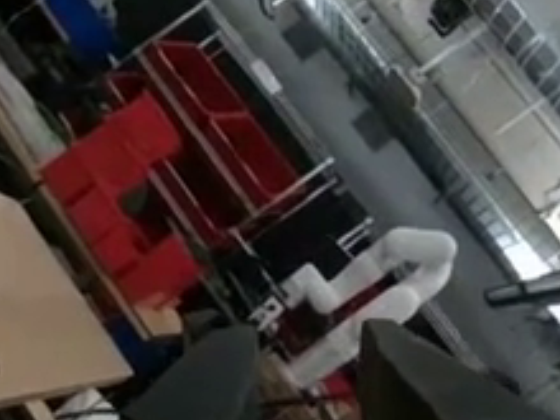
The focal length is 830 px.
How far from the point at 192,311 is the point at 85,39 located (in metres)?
1.532

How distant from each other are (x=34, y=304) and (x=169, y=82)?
13.377 feet

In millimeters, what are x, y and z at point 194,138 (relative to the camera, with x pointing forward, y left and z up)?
(4358, 458, 377)

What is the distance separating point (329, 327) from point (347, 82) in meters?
2.727

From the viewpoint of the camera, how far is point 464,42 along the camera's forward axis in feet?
15.734

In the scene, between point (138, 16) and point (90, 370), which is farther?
point (138, 16)

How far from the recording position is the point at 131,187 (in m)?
2.398

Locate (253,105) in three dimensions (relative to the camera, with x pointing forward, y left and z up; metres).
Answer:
(4.943, 0.168, 0.624)

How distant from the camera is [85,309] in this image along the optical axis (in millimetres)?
738

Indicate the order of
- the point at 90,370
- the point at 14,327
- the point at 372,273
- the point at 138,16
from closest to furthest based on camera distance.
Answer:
the point at 14,327 → the point at 90,370 → the point at 372,273 → the point at 138,16

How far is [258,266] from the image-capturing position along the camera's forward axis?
3.679m

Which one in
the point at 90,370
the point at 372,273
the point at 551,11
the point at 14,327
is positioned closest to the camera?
the point at 14,327

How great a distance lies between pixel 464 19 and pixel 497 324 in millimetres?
1783

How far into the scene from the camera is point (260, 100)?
4.936 meters

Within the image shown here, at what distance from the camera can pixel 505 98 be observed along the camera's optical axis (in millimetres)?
4792

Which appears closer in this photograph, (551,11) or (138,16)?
(551,11)

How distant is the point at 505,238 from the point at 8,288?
4543 millimetres

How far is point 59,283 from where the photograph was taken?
72.0 cm

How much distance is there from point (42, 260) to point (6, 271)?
12.4 cm

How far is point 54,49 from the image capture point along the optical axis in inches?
144.77

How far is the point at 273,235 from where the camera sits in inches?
162.98

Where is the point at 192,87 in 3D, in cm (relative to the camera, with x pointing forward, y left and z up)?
(467.5, 50.6, 69.3)
